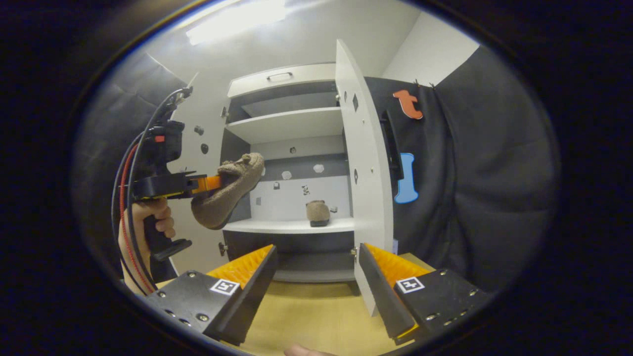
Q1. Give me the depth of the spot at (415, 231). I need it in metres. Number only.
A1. 0.759

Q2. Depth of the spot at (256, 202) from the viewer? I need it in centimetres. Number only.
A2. 75.1

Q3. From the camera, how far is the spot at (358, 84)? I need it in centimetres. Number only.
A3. 23.5

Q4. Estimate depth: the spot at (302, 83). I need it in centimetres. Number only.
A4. 52.8

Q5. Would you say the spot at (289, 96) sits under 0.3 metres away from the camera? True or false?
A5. false

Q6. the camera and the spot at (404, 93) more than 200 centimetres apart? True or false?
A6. false

